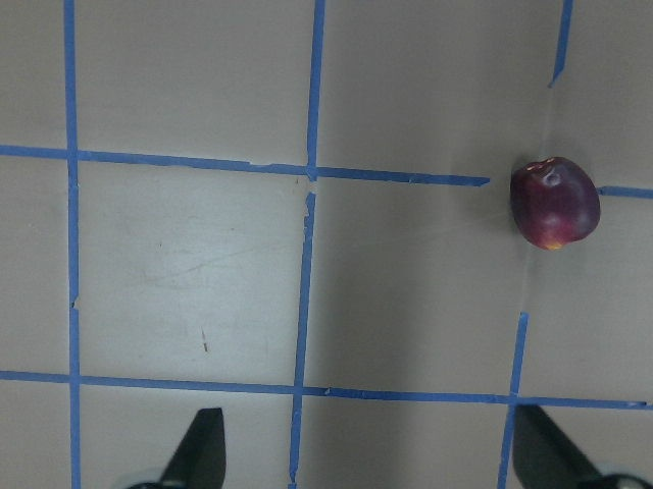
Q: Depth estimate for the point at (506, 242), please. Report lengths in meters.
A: ~0.503 meters.
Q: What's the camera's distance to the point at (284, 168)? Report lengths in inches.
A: ~18.9 inches.
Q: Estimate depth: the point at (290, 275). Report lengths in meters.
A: ~0.499 meters.
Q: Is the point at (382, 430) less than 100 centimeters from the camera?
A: Yes.
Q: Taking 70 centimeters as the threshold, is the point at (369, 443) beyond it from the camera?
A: No.
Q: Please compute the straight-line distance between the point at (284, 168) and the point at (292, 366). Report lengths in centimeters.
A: ~21.3 centimeters.
